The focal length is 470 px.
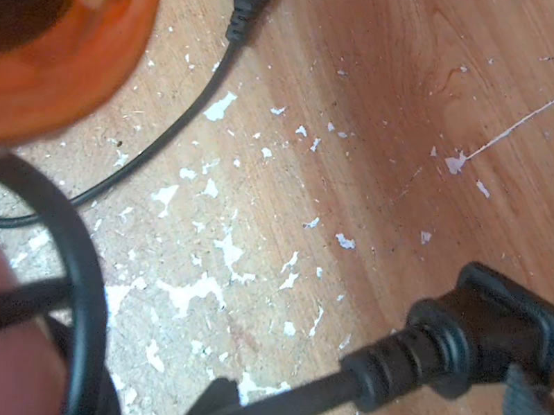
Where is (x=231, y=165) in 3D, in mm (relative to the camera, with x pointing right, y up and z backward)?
(-23, 23, -272)

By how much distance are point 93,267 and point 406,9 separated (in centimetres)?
25.5

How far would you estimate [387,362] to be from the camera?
103 mm

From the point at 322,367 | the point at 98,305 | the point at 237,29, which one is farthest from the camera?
the point at 237,29

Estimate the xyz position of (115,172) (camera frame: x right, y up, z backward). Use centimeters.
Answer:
(-8.4, 2.0, -27.9)

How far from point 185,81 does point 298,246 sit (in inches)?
4.42

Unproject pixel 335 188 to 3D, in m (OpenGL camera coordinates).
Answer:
(0.035, 0.011, -0.263)

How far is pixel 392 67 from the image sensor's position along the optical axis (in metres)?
0.270

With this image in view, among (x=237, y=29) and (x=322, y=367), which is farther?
(x=237, y=29)

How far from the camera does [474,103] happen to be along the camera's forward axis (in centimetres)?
26.1

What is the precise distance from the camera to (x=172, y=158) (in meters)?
0.276

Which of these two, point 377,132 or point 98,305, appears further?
point 377,132

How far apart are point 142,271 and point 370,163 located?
0.431 ft

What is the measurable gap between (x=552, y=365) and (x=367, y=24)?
0.220 metres

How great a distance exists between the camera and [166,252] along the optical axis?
0.268m

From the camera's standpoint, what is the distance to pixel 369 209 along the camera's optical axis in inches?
10.19

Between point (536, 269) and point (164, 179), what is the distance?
0.211 metres

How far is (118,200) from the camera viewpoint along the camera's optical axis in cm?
27.5

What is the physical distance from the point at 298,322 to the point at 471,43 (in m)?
0.186

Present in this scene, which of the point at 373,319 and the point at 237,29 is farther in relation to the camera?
the point at 237,29

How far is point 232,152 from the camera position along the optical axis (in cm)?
27.3

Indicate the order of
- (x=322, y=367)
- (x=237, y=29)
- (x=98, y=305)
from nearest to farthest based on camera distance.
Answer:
1. (x=98, y=305)
2. (x=322, y=367)
3. (x=237, y=29)

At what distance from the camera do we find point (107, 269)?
0.887 feet
